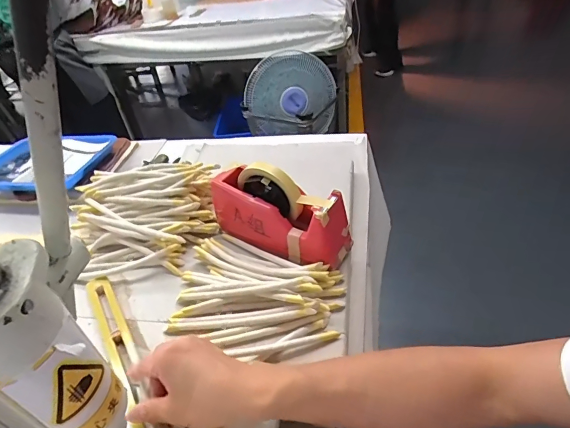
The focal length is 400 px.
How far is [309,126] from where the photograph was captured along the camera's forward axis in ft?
5.301

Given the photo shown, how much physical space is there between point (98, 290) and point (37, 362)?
1.181 feet

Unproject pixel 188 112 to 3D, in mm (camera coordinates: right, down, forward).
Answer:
(-513, -540, 2120)

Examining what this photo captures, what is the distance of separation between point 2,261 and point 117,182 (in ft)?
1.466

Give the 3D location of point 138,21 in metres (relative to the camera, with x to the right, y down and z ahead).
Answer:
(-0.662, -0.867, 1.797)

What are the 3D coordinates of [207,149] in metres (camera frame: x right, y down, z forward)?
(-0.165, -0.138, 0.850)

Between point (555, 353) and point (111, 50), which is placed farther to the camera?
point (111, 50)

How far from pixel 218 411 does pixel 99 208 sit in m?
0.386

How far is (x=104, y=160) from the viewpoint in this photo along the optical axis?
89.2 centimetres

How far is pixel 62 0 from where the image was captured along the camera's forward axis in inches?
67.98

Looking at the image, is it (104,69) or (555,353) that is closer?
(555,353)

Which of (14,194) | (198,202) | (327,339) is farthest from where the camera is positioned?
(14,194)

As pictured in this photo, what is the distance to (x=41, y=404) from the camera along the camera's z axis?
0.227 m

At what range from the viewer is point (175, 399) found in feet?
1.193

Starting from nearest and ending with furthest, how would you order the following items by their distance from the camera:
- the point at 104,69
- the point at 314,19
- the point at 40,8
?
the point at 40,8 < the point at 314,19 < the point at 104,69

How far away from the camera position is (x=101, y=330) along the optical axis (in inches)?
20.05

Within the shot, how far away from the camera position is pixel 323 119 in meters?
1.594

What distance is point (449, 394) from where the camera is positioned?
35.9 centimetres

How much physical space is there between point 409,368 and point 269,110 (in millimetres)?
1426

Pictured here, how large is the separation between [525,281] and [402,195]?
0.913 m

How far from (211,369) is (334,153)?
0.534 meters

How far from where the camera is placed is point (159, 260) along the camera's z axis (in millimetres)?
568
